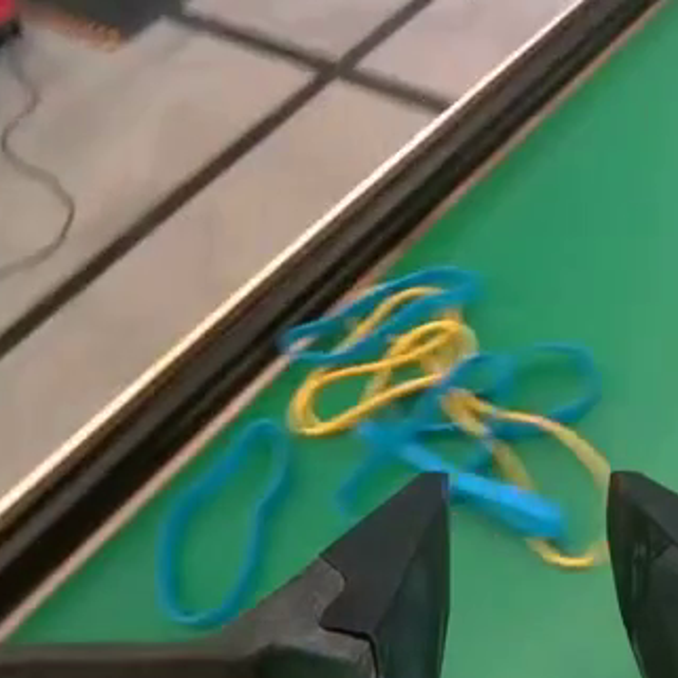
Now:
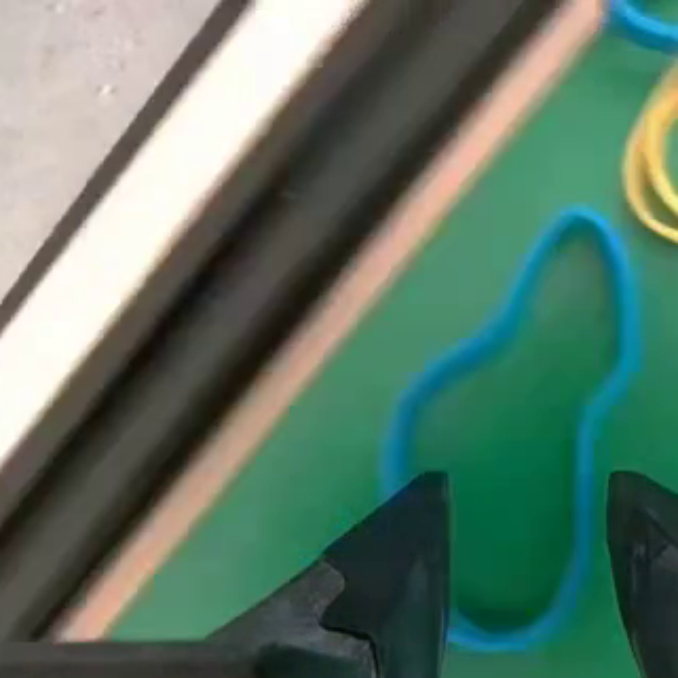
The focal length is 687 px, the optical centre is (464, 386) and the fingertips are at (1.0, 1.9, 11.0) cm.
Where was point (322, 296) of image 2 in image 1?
[140, 487]
